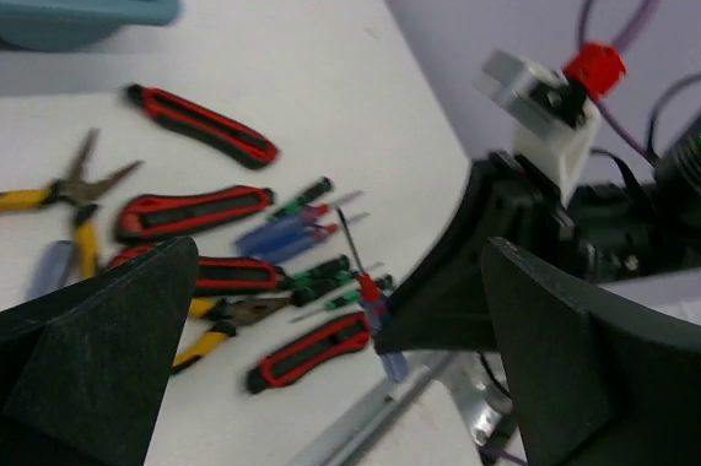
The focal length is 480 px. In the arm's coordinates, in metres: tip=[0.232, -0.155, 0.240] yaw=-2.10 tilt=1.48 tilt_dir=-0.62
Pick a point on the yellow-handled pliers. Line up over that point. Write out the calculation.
Yellow-handled pliers: at (71, 190)
Spot straight below the gripper: (87, 373)
Offset right in the picture ≈ -0.046 m
Offset up in the picture ≈ 0.116 m
Picture right, in the arm's axes = (cos(yaw), sin(yaw)) = (cos(-2.10), sin(-2.10)) = (-0.505, -0.863)
Picture up, in the arm's axes = (-sin(yaw), cos(yaw)) = (0.863, -0.505)
Move = offset right * picture right + offset up * picture up = -0.046 * (-0.505, -0.863) + 0.116 * (0.863, -0.505) = (0.123, -0.019) m
Goal = tip + move = (0.232, -0.155) + (0.123, -0.019) = (0.355, -0.174) m
Distance to move = sqrt(0.123^2 + (-0.019)^2) = 0.124 m
Lined up before the move (within 0.02 m)? 0.124 >= 0.02, so no
